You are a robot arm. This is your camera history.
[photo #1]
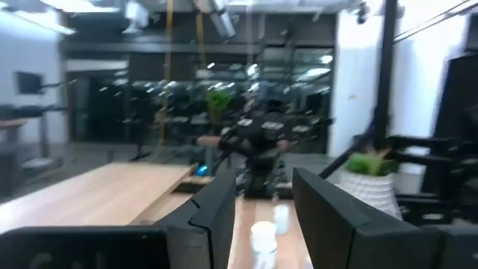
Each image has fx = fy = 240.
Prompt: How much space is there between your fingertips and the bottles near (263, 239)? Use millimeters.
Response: 333 mm

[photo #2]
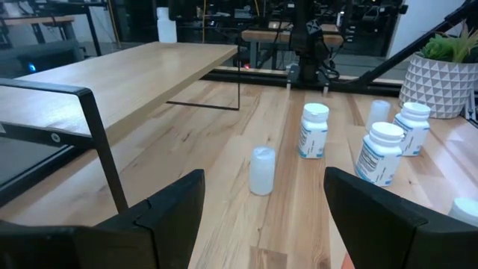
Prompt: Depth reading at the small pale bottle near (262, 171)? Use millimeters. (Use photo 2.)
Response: 311 mm

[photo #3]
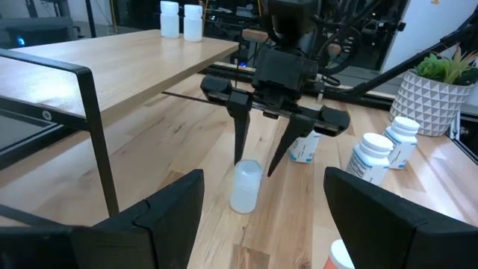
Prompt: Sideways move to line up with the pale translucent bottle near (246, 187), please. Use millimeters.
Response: left: 4 mm

